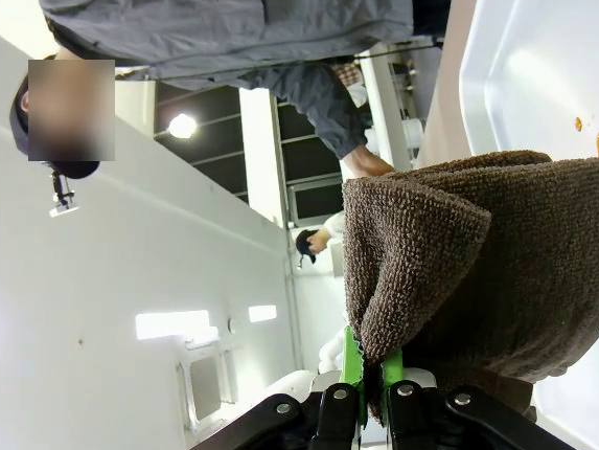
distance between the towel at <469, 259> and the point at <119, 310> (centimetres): 244.1
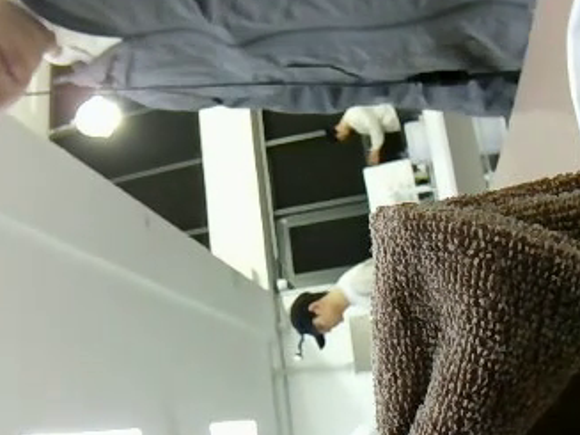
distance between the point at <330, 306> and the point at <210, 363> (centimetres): 201.6
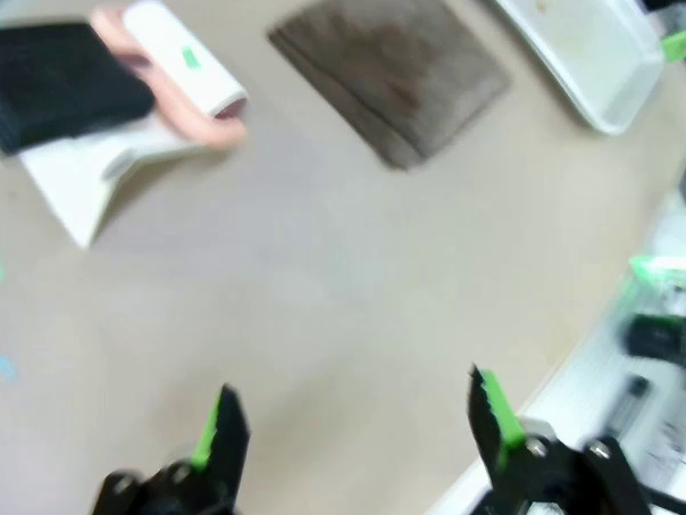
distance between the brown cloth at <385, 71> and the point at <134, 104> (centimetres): 21.8
